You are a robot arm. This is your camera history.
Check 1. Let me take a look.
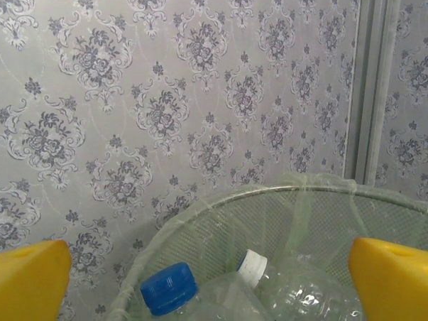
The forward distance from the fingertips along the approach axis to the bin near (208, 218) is 0.137 metres.
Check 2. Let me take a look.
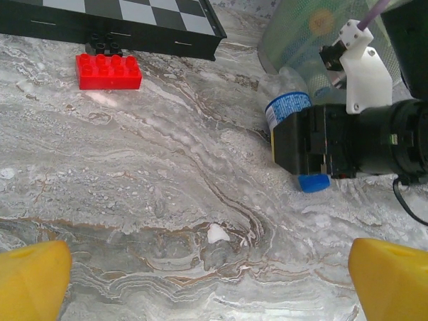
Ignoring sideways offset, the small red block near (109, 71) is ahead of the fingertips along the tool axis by 0.226 metres.
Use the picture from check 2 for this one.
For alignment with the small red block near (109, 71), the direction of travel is left.
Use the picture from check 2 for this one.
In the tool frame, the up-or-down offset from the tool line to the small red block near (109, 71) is 0.022 metres up.
